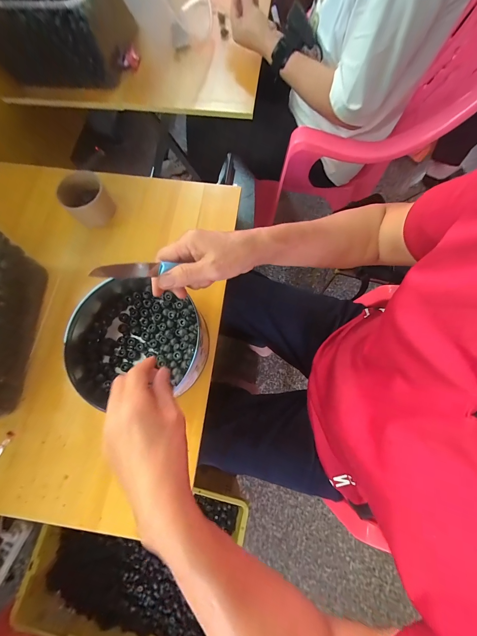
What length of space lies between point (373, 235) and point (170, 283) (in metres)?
0.273

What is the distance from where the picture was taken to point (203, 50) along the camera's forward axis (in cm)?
56.4

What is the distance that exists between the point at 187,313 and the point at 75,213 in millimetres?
287

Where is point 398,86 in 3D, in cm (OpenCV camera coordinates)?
(30.0, -43.6, 45.3)

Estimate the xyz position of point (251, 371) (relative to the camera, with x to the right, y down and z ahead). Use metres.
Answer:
(0.050, 0.199, 0.902)

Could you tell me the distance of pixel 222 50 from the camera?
582 millimetres

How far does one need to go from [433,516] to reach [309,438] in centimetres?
27.3

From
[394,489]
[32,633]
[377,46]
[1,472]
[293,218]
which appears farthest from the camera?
[293,218]

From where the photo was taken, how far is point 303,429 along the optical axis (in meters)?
0.433

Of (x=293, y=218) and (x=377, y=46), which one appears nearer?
(x=377, y=46)

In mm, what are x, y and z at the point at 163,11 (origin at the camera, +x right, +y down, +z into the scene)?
(-150, -612, 482)

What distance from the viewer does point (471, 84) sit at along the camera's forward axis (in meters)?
0.487

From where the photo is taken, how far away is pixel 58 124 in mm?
763

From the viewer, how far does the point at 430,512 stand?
0.166m

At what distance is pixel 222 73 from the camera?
563 millimetres

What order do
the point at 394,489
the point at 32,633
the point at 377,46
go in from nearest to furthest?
the point at 394,489 → the point at 377,46 → the point at 32,633

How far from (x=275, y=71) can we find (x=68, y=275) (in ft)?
2.041

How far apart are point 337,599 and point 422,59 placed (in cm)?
133.9

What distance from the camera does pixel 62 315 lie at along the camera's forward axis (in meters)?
0.438

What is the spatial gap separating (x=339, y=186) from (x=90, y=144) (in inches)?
45.43

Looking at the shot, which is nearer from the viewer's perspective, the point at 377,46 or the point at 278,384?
the point at 377,46

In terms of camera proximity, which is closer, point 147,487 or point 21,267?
point 147,487

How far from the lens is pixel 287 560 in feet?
2.473
